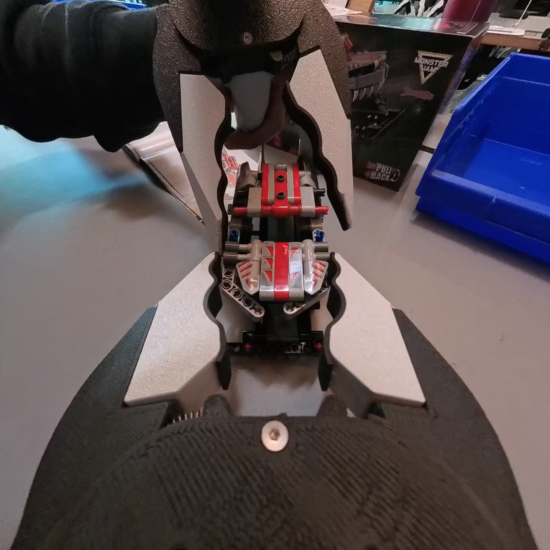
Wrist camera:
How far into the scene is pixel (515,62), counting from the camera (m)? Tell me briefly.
Pixel (515,62) has a depth from the camera of 0.324 m.

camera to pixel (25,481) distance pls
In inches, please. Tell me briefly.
The depth of pixel (25,481) is 5.0 in.

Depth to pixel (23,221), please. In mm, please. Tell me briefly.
Pixel (23,221) is at a depth of 255 mm.

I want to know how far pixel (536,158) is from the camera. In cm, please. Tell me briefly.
From the lens, pixel (536,158) is about 34.8 cm away.

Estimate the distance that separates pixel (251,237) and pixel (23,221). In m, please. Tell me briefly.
The distance of pixel (251,237) from pixel (23,221) is about 0.285 m.

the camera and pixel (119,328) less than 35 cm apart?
yes

